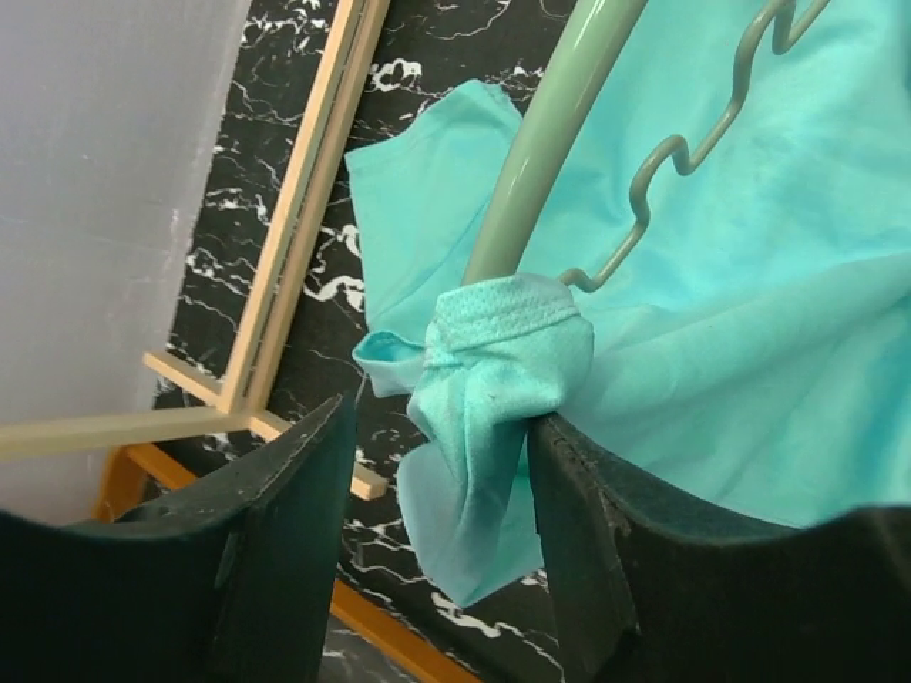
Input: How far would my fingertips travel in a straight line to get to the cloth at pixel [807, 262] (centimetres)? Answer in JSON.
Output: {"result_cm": 22.4}
